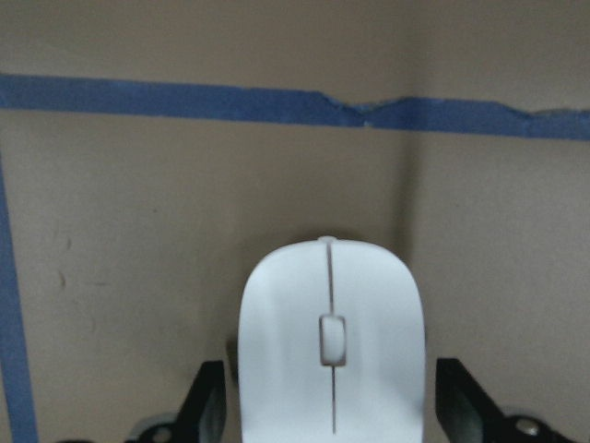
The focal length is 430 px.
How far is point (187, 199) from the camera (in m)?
0.137
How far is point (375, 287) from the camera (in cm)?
12.6
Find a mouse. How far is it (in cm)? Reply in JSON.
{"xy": [333, 346], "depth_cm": 12.5}
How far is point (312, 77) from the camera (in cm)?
12.7
